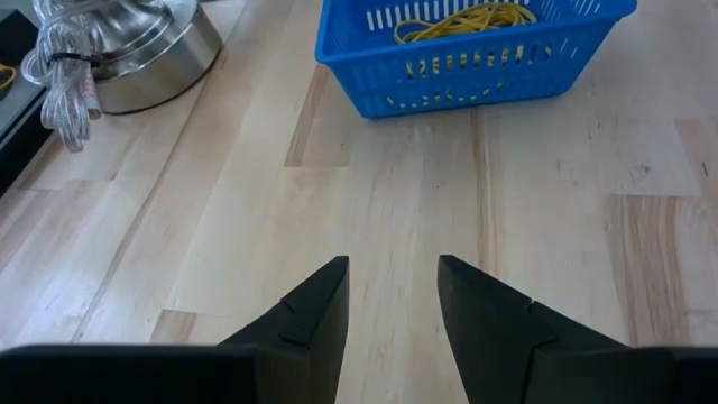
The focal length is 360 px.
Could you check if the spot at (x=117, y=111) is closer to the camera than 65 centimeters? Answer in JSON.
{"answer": true}

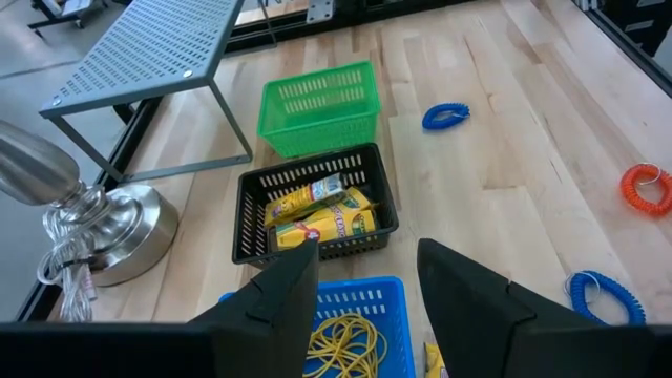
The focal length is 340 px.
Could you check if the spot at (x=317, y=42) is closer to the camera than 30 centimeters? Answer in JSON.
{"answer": false}

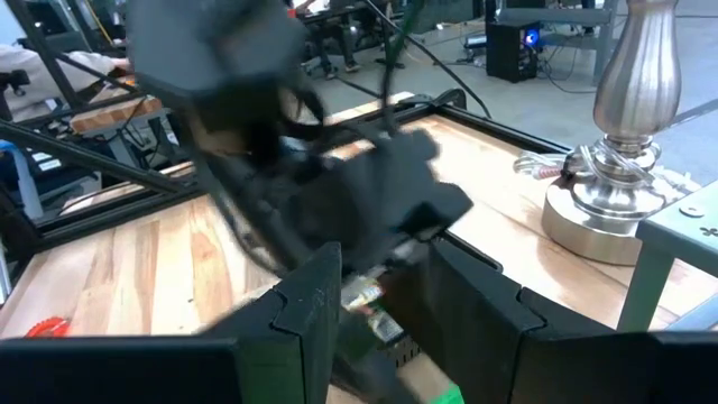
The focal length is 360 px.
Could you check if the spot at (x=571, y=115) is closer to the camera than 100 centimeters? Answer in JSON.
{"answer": false}

